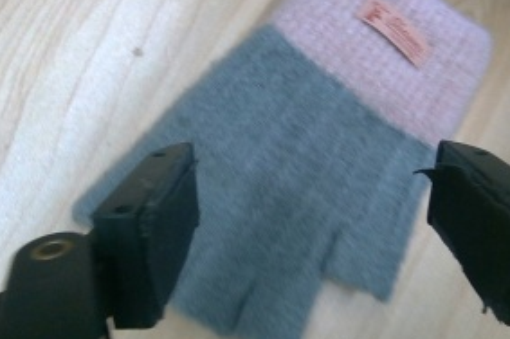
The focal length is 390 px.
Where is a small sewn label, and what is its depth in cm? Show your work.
Location: (379, 15)
Endpoints: (364, 2), (427, 55)
Size in pixels = sqrt((427 - 364)^2 + (55 - 2)^2) = 82 px
Physical size: about 4.1 cm
Distance = focal length * physical size / size in pixels = 390 * 4.1 / 82 = 19.5 cm
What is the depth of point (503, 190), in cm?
7.8
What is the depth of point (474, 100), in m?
0.194
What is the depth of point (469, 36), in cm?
19.9
